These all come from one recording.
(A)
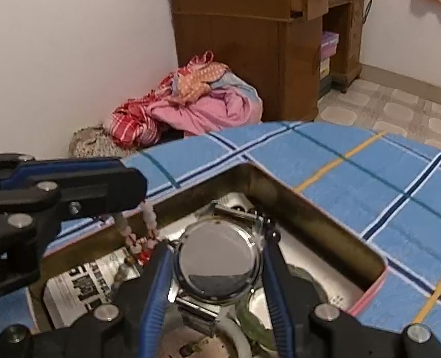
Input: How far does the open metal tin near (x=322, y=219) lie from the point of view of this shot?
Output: 8.4 in
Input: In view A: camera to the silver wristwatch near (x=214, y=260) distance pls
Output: 4.6 in
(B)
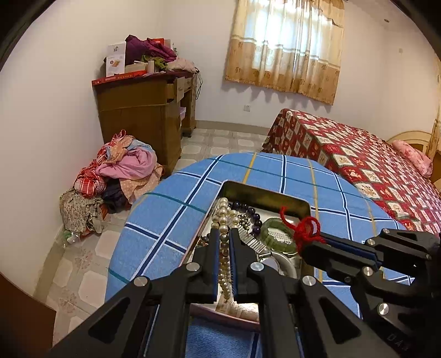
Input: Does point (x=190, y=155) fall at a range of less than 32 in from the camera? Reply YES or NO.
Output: NO
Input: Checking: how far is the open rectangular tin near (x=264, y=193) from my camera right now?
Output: 10.8 in
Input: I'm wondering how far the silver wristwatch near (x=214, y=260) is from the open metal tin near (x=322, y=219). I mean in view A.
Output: 4.8 in
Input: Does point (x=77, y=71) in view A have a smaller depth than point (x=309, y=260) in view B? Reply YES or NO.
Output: NO
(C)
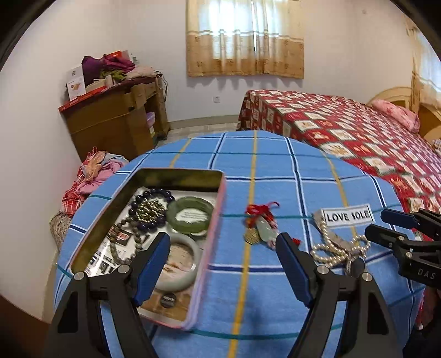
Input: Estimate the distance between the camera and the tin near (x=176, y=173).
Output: 10.0 in
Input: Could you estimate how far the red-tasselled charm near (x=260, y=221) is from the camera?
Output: 8.4 in
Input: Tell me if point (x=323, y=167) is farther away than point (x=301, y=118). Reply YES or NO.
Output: NO
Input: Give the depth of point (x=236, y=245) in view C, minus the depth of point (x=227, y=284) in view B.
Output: 2.6 in
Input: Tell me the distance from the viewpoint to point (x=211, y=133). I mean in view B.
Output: 81.6 in
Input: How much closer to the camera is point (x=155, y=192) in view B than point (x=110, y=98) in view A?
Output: 35.9 in
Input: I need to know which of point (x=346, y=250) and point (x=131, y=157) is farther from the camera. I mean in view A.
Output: point (x=131, y=157)
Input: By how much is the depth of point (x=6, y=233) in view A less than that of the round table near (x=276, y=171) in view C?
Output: 9.0 in
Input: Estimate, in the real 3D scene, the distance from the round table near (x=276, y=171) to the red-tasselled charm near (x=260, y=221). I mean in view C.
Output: 4.6 in
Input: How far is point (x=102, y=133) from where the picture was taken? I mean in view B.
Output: 40.3 in
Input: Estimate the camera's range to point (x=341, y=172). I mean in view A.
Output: 11.7 in
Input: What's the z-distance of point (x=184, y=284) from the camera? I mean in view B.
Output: 2.6 in
